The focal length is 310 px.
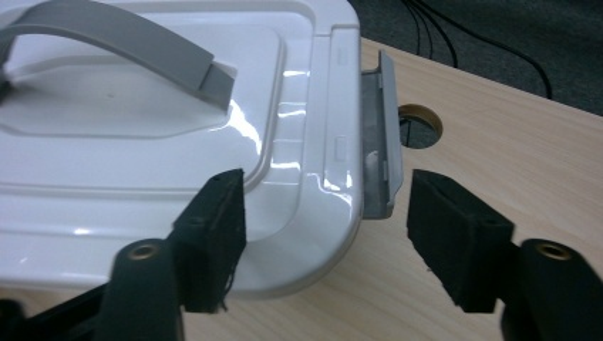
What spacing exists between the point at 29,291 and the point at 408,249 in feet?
0.975

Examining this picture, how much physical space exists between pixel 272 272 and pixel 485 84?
11.76 inches

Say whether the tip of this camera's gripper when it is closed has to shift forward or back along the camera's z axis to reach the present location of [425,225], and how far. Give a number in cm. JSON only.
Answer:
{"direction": "back", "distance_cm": 2.3}

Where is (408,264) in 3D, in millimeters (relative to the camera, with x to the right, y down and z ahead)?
(80, 70, 227)

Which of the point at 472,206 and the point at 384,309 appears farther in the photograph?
the point at 384,309

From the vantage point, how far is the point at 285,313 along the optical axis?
220 millimetres

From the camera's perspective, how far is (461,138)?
0.896 ft

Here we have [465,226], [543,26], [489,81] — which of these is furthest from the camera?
[543,26]

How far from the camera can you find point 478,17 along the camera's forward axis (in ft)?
4.065

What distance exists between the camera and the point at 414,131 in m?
0.293

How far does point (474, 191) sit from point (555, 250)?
0.204 metres

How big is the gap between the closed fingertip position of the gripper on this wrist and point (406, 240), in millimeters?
150

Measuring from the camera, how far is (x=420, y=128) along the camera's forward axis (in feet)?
0.968

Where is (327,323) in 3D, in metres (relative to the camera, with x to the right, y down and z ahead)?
(0.019, 0.107, 0.215)

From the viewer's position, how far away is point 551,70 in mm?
1094

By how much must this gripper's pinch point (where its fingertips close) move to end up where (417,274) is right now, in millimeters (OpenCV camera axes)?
(76, 70, 112)

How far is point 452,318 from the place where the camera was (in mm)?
209

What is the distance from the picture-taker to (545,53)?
3.709ft

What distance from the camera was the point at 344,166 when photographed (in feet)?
0.395

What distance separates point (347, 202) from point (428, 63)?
0.875ft

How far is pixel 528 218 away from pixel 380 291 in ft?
0.425

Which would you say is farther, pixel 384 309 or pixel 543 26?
pixel 543 26

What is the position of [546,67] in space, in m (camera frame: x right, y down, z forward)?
(0.881, -0.369, 1.099)

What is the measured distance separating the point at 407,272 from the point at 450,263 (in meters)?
0.161

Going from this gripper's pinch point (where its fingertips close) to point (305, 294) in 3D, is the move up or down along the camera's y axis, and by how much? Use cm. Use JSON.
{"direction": "down", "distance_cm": 8.4}

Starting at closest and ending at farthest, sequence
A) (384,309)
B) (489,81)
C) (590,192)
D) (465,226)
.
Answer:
(465,226)
(384,309)
(590,192)
(489,81)
